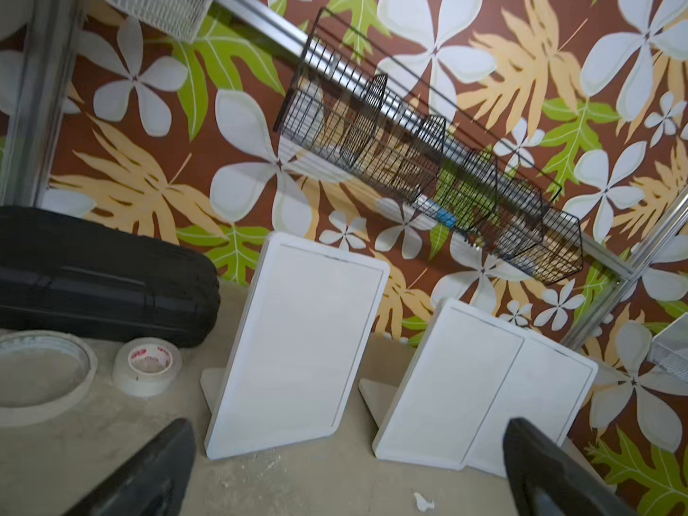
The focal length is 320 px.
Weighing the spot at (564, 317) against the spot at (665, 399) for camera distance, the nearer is the spot at (665, 399).
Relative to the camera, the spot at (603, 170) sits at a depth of 672 millimetres.
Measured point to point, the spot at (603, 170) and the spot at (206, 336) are 837 millimetres apart.
